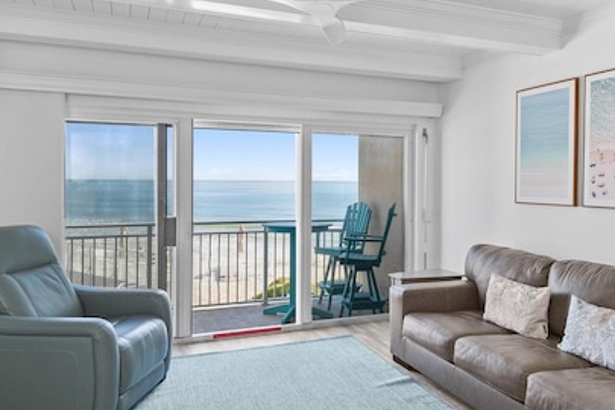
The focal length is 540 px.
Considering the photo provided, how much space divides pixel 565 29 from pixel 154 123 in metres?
3.25

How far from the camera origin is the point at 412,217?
17.6 feet

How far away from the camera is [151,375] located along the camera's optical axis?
3480 mm

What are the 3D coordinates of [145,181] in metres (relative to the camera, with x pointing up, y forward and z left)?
(0.20, 4.53, 1.32)

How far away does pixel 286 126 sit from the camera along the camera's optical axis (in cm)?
488

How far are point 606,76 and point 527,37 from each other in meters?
0.61

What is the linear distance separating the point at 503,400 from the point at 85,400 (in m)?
2.19

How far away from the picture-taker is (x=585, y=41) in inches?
139

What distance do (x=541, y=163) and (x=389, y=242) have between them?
183cm

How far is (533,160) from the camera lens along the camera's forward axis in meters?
3.97

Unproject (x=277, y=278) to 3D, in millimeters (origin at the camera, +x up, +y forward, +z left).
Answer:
(-726, 5413, 290)

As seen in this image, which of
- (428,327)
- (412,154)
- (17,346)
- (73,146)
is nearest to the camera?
(17,346)

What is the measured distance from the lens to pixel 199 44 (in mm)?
4094

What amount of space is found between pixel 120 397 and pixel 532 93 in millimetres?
3454

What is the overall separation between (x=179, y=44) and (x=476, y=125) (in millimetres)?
2591

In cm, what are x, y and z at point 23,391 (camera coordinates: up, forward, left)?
(-96, 297, 147)

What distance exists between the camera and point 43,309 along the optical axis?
3.34m

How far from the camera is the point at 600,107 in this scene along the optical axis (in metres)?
3.37

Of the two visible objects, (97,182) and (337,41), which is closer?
(337,41)

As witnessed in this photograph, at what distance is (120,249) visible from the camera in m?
4.54

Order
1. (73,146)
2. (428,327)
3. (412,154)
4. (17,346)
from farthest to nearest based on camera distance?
1. (412,154)
2. (73,146)
3. (428,327)
4. (17,346)

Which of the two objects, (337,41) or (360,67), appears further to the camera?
(360,67)

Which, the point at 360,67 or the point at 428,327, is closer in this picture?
the point at 428,327
